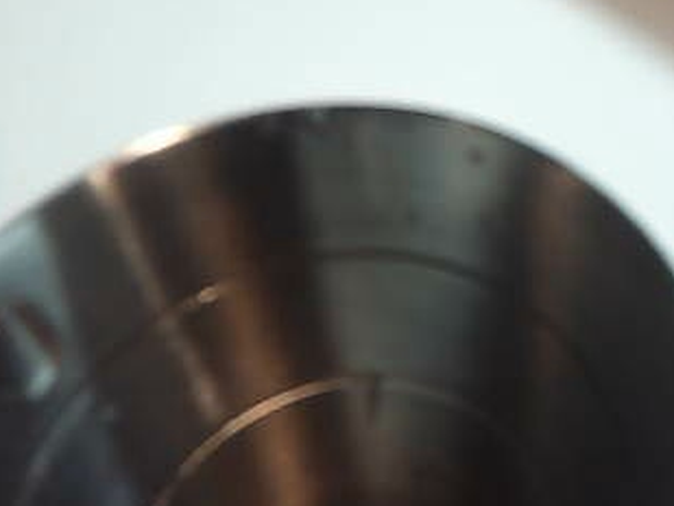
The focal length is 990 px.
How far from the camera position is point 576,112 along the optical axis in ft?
1.605

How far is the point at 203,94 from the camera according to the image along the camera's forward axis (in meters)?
0.446

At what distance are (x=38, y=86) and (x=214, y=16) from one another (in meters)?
0.091

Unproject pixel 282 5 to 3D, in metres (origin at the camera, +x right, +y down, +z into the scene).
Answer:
(-0.028, -0.123, 0.496)

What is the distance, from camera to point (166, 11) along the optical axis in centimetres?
47.6

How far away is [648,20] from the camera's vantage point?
0.555m

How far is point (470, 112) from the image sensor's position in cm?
47.3

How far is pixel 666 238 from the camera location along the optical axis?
0.446 m

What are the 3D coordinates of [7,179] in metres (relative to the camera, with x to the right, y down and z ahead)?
(-0.123, -0.029, 0.400)

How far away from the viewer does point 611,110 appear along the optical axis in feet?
1.627

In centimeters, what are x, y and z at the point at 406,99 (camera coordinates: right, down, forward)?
(3.3, -7.3, 47.1)

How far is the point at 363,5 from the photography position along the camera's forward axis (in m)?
0.509

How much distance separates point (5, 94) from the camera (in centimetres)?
42.6
